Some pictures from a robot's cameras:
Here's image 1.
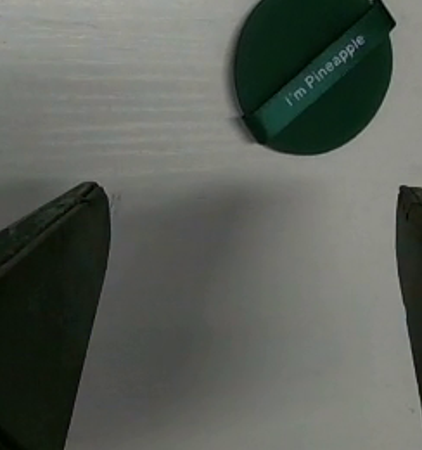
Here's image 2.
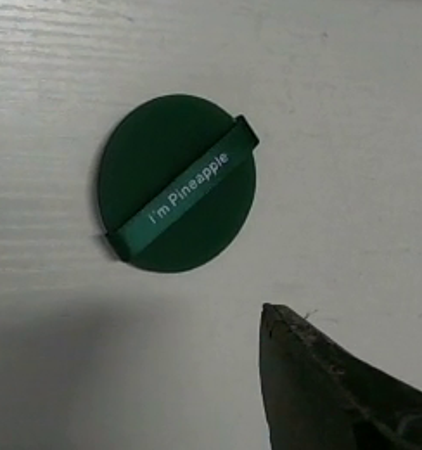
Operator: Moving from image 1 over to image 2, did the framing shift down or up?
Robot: up
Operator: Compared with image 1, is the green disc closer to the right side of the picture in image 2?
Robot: no
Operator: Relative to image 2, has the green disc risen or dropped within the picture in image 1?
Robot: risen
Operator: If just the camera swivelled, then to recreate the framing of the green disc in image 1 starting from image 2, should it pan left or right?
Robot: left
